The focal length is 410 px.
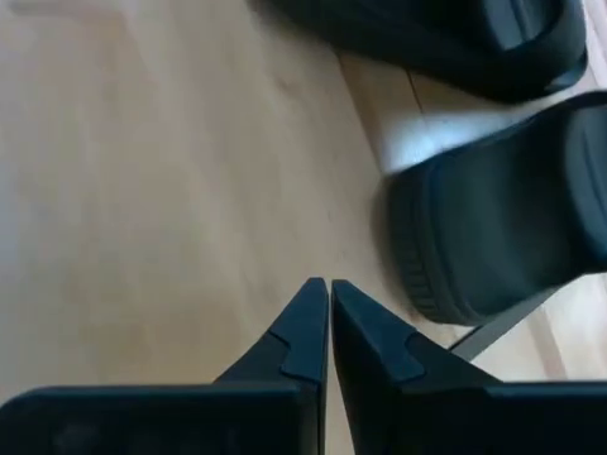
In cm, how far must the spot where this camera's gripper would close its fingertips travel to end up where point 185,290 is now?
5.8

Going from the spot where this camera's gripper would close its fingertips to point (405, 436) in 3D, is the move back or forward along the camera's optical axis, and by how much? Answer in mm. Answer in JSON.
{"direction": "back", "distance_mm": 51}

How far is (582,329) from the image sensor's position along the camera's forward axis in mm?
264

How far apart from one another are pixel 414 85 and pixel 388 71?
0.71 inches

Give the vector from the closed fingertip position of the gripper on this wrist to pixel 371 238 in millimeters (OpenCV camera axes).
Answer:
(21, -13, 77)

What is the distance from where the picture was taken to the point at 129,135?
0.14 metres

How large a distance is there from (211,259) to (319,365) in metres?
0.09

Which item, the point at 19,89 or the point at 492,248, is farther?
the point at 492,248

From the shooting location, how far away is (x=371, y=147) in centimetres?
19.7

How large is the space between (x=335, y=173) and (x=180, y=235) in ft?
0.25

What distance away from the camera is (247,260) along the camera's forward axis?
153 millimetres

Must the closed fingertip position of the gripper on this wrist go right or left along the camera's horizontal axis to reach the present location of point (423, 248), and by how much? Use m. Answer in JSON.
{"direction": "right", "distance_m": 0.044}

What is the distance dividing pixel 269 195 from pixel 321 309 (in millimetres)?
86

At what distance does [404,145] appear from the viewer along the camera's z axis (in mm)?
209

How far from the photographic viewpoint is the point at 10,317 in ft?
0.37

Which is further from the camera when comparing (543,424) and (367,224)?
(367,224)

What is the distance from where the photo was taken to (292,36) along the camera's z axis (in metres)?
0.18

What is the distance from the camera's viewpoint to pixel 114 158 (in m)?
0.14

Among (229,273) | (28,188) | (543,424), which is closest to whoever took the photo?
(543,424)

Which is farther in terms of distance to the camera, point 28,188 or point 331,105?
point 331,105

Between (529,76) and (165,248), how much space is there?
8.90 inches

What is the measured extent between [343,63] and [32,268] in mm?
156

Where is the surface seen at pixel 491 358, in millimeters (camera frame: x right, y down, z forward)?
(98, 68, 214)

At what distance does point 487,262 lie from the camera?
0.641ft

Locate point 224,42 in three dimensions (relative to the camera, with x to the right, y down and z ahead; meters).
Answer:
(-0.032, -0.075, 0.166)

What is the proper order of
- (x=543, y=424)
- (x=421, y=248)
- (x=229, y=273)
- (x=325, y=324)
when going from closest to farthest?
1. (x=543, y=424)
2. (x=325, y=324)
3. (x=229, y=273)
4. (x=421, y=248)

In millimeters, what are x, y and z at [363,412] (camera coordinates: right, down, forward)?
(11, 35, 77)
